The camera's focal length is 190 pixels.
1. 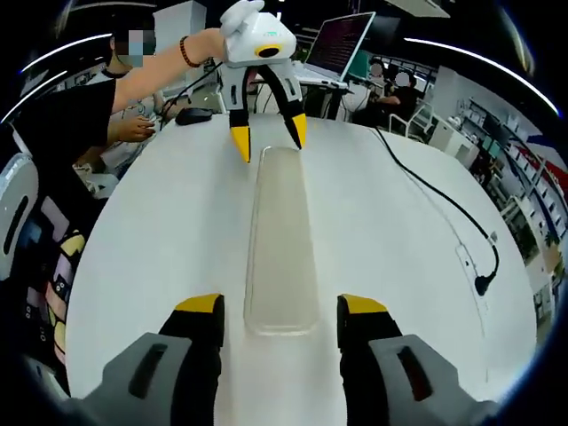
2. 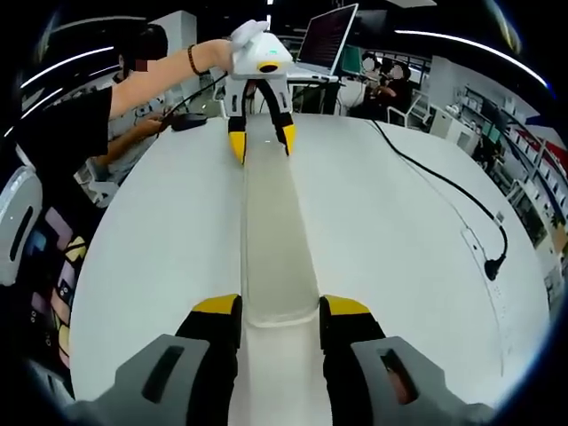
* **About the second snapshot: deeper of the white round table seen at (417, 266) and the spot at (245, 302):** the white round table seen at (417, 266)
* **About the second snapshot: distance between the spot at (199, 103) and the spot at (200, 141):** 302.8 centimeters
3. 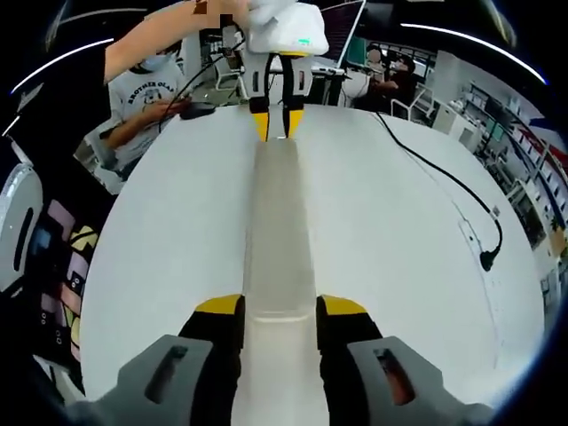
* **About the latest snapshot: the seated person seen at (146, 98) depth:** 46.3 centimeters
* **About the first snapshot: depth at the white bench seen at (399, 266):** 18.6 centimeters
